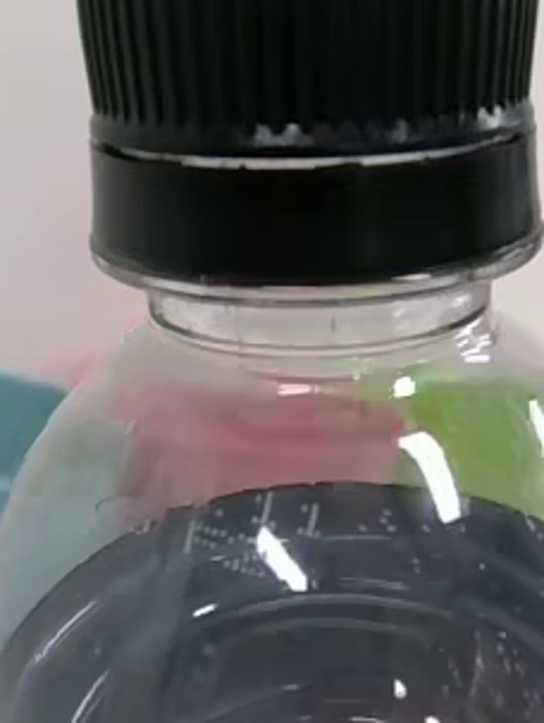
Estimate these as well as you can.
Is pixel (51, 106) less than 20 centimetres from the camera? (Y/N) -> N.
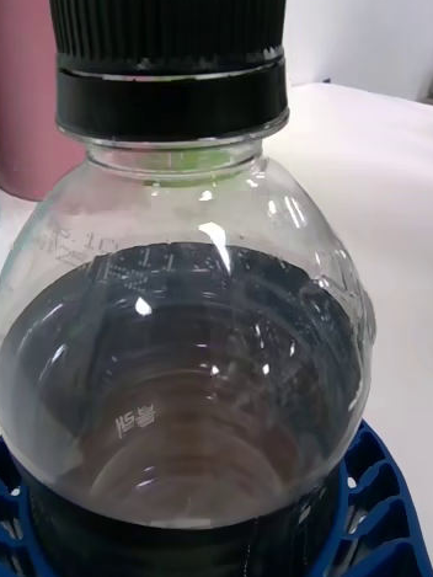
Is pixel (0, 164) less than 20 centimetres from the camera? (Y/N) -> N.
